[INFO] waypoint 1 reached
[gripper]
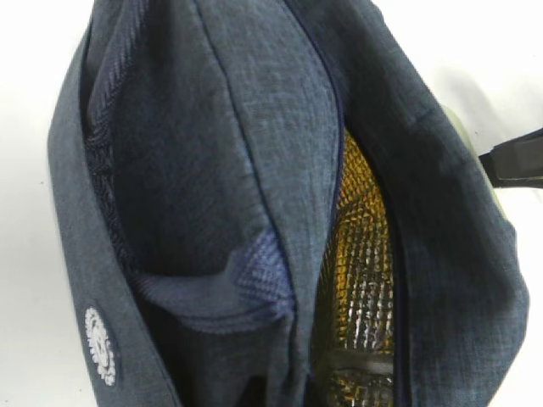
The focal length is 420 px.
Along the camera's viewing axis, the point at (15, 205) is 10.1 inches out.
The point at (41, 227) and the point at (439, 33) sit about 14.0 inches from each other.
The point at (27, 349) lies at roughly 9.6 inches from the camera.
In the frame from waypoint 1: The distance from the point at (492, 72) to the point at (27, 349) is 16.5 inches.
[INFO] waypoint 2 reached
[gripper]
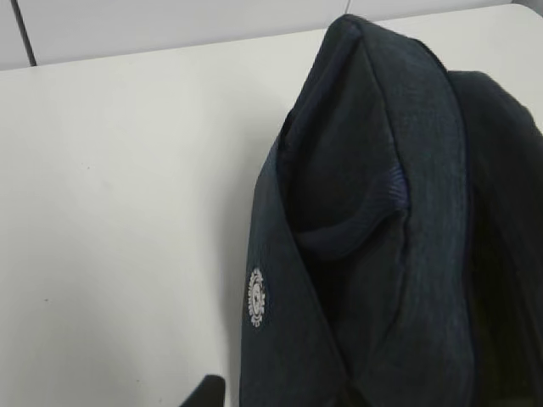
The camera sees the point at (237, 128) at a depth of 14.9 inches.
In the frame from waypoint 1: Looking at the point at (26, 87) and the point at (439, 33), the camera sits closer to the point at (26, 87).
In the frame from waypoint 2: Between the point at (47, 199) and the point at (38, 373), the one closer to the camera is the point at (38, 373).
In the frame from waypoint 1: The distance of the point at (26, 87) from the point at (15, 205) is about 3.1 inches.
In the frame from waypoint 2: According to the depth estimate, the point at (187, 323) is 11.5 inches from the camera.
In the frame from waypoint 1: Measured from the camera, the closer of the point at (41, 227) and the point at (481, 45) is the point at (41, 227).
